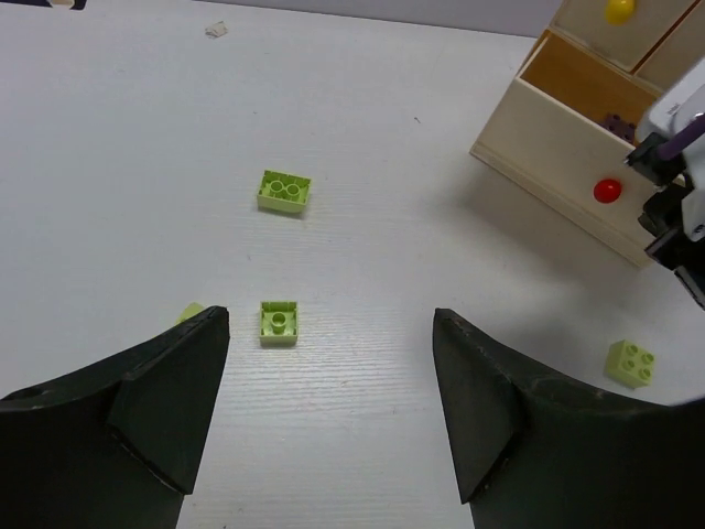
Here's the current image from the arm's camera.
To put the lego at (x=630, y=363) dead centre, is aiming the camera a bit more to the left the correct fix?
no
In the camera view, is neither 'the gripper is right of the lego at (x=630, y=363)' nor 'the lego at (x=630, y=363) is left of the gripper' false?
no
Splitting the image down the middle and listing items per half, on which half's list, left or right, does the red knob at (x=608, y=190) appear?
right
